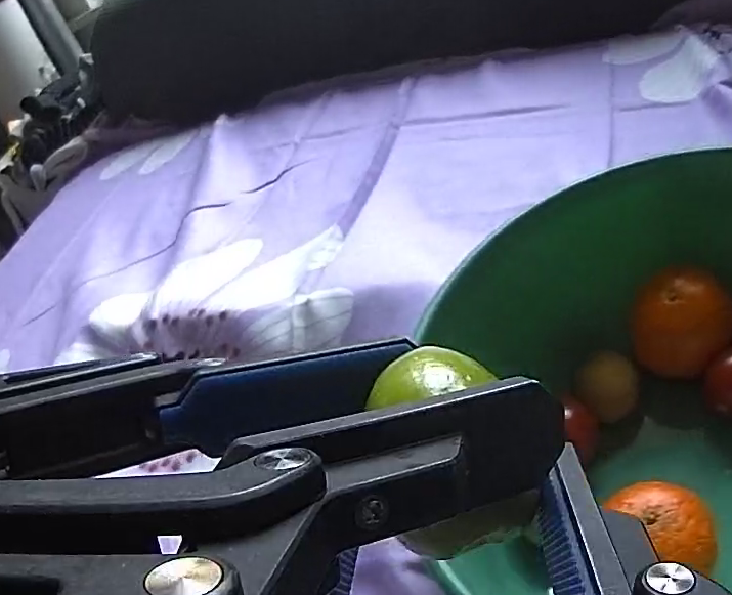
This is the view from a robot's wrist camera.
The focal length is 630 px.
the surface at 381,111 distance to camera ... 50.8 centimetres
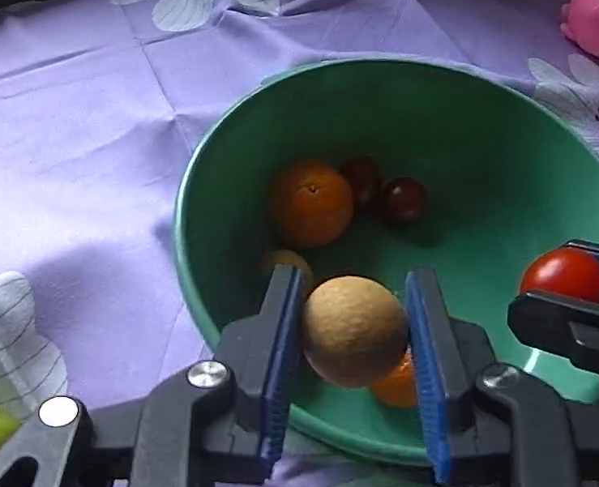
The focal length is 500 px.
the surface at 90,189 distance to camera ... 27.6 centimetres
